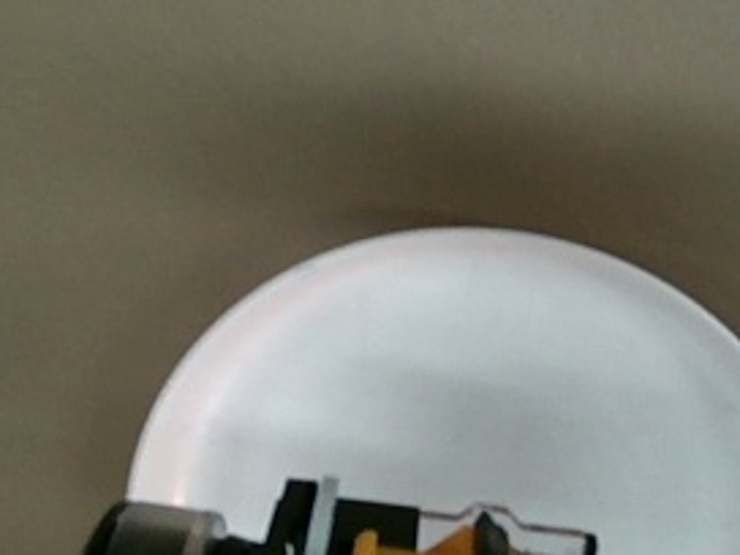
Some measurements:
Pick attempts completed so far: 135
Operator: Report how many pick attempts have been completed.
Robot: 135 attempts
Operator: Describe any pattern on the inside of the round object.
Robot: none, it's plain white
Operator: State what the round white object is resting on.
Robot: a plain brownish surface
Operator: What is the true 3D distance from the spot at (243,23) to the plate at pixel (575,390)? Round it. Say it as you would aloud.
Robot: Five inches.
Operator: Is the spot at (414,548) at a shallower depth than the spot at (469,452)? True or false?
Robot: True.
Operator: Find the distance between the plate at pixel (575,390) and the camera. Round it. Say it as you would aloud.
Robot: Eleven inches.
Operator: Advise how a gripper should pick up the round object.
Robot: grip it gently by the rim
